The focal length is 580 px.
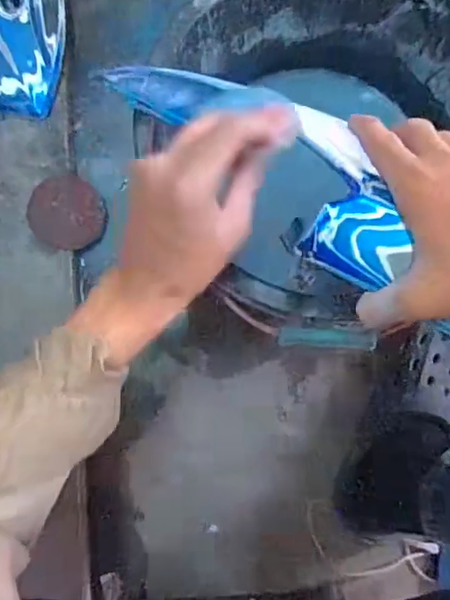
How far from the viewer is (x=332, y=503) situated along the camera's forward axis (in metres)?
0.69

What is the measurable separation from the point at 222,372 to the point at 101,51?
0.45 metres

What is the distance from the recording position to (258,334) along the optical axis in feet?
2.31

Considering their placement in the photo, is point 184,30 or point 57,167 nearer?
point 184,30

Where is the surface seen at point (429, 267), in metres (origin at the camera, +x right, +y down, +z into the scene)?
(0.112, -0.017, 0.321)

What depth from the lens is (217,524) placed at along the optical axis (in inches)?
27.36

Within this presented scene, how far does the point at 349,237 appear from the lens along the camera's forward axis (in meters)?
0.35

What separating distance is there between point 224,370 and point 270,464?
0.13 metres

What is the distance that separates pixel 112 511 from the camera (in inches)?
26.63

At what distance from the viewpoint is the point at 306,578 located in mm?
669

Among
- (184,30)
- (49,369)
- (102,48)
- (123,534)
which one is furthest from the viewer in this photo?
(102,48)

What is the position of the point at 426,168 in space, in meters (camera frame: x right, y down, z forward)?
(0.115, -0.075, 0.334)

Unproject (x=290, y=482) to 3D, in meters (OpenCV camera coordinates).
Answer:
(0.079, 0.221, 0.698)

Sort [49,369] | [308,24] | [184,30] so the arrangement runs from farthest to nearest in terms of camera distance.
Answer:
[308,24] → [184,30] → [49,369]

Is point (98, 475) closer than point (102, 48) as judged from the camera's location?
Yes

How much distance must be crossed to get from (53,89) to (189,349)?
0.37m

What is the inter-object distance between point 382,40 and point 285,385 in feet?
1.28

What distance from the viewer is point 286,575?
0.68 metres

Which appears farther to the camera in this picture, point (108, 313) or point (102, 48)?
point (102, 48)

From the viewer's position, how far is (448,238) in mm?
315

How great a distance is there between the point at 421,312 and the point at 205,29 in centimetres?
34.1

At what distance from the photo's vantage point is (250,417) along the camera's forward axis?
27.99 inches

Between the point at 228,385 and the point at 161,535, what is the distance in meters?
0.20
